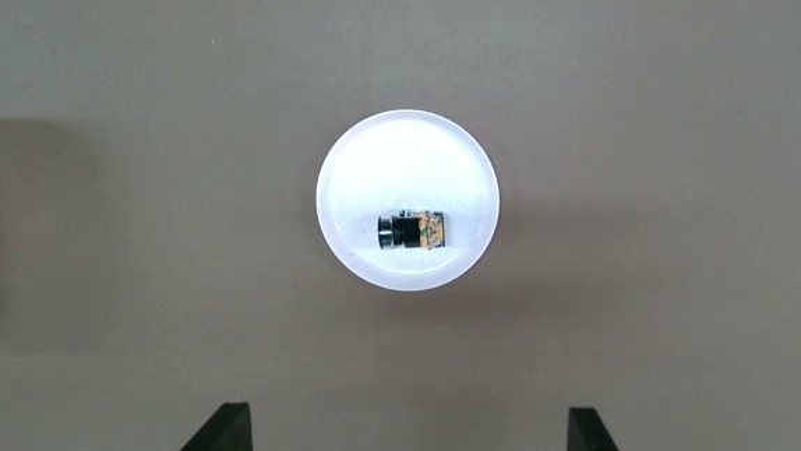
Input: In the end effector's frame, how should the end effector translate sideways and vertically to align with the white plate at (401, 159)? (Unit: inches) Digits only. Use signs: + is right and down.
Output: -1.4, -3.1
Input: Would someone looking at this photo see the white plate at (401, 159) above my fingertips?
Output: yes
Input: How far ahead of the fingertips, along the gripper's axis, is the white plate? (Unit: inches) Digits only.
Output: 15.9
